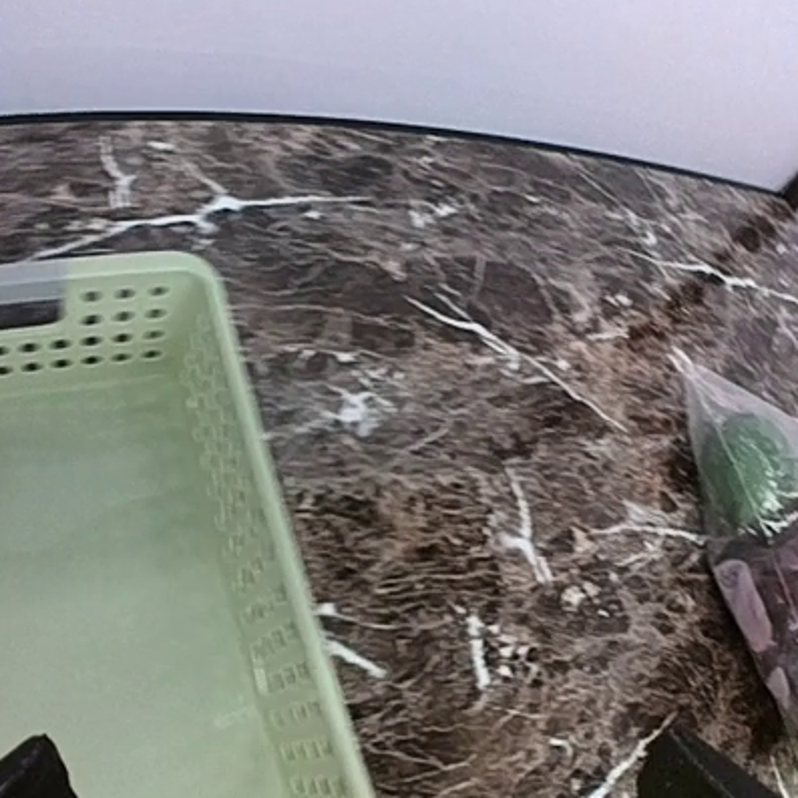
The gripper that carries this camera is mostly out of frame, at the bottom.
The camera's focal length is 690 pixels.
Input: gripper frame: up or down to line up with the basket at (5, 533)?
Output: You'd move down.
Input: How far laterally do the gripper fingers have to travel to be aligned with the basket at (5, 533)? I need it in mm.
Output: 155 mm left, roughly.
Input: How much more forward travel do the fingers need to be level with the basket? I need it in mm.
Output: 172 mm from the fingertips.
